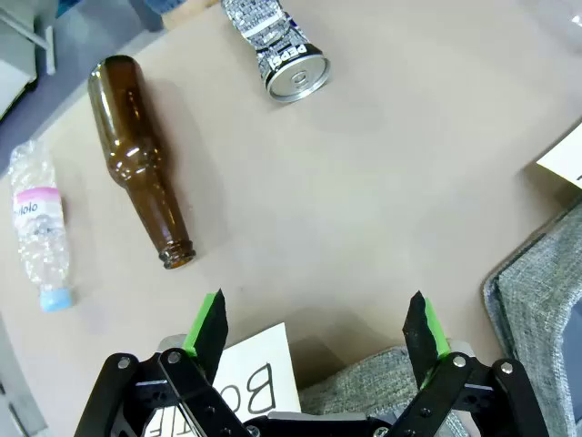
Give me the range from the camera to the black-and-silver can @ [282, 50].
The black-and-silver can @ [282, 50] sits about 21.0 cm away.
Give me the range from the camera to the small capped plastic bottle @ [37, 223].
The small capped plastic bottle @ [37, 223] sits about 25.0 cm away.
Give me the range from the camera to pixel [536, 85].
Pixel [536, 85] sits about 22.2 cm away.
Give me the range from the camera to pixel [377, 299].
Pixel [377, 299] sits about 23.3 cm away.
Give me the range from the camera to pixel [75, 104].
Pixel [75, 104] sits about 29.7 cm away.
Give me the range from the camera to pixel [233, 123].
Pixel [233, 123] sits about 26.3 cm away.
